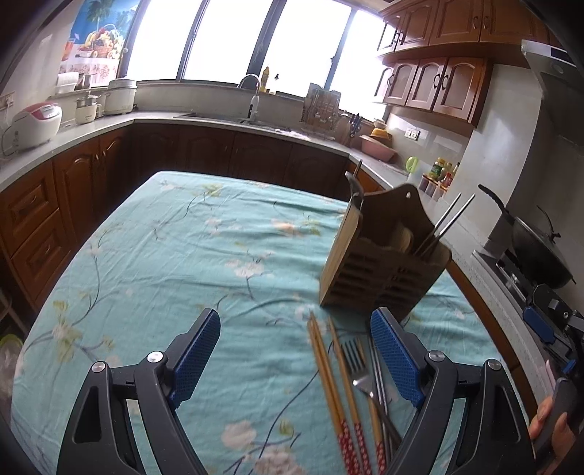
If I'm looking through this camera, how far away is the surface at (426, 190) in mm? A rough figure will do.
1193 millimeters
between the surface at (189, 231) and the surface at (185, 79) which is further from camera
the surface at (185, 79)
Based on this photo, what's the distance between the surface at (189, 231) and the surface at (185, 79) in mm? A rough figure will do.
2060 millimeters
